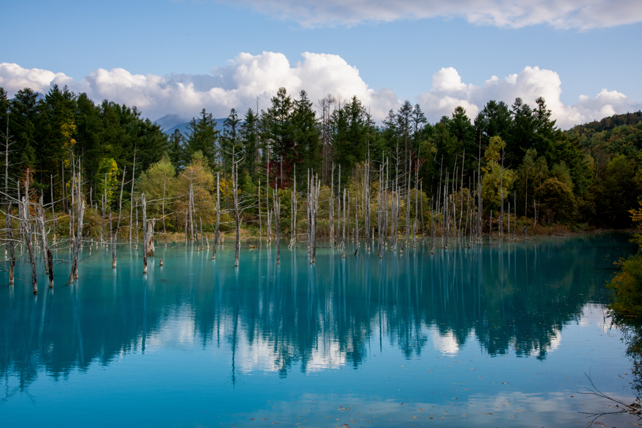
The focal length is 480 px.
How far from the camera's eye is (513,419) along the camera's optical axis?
285 inches

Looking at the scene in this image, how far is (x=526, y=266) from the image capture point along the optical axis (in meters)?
25.6

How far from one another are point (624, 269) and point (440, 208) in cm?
3469

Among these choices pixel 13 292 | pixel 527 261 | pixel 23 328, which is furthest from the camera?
pixel 527 261

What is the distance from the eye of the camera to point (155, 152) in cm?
5388

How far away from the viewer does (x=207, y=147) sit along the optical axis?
5622cm

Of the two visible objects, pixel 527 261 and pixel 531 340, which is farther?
pixel 527 261

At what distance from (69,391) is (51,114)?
4206 cm

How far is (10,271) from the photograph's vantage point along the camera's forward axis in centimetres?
1864

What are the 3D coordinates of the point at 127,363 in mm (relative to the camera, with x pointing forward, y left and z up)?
(10383, 4190, -3233)

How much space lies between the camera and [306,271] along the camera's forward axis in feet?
79.2

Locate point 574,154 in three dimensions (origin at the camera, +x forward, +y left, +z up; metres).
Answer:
(50.84, -26.91, 6.32)

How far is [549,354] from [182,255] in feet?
81.4

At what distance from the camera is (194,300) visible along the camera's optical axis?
56.2ft

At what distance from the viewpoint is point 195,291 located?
739 inches

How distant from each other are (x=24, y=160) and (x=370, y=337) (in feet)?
119

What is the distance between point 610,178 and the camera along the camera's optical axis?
48406 mm

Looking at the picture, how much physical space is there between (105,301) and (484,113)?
1859 inches

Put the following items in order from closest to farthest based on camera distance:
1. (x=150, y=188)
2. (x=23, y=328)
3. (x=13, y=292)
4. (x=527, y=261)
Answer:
(x=23, y=328) → (x=13, y=292) → (x=527, y=261) → (x=150, y=188)

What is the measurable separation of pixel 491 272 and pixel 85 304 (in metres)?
17.9

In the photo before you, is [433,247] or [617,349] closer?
[617,349]

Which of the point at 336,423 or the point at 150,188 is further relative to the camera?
the point at 150,188

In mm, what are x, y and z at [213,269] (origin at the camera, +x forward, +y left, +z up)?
(24766, 5556, -2883)
